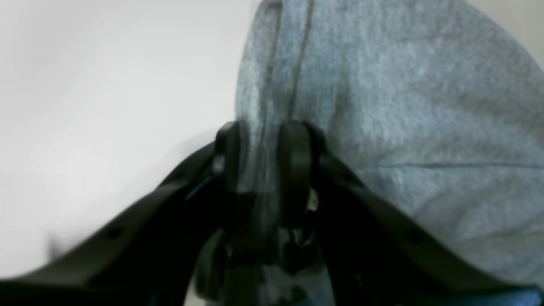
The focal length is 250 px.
> Please tell me the depth of the spot at column 95, row 53 as seen from the camera. [millimetres]
115
> does the camera sit more than 200 mm from the spot at column 102, row 19
Answer yes or no.
no
> The spot at column 95, row 53 and the spot at column 13, row 51: distance, in millimetres?
32
> Report the depth value at the spot at column 27, row 183. [millimetres]
110
> Distance from the spot at column 27, row 183 to the spot at column 144, row 141, in millimetres?
52
